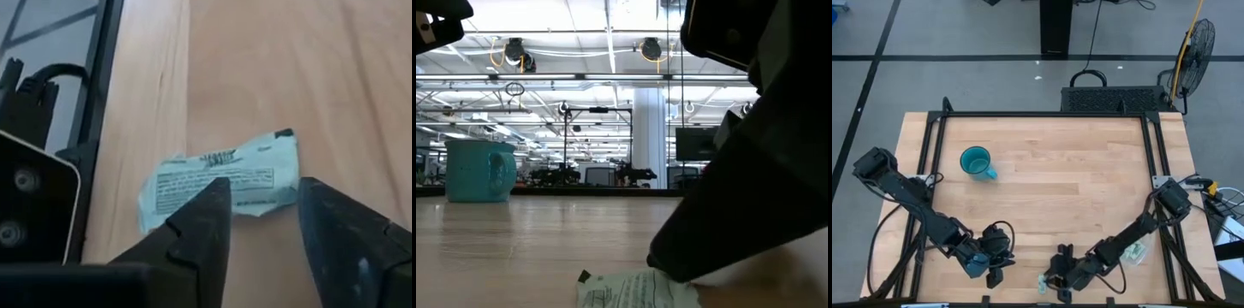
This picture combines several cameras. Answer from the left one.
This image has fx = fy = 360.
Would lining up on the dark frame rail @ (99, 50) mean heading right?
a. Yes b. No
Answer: b
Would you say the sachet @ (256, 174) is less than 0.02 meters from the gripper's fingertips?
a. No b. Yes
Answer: b
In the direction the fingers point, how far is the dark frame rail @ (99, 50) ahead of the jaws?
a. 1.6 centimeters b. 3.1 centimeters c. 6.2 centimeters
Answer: c
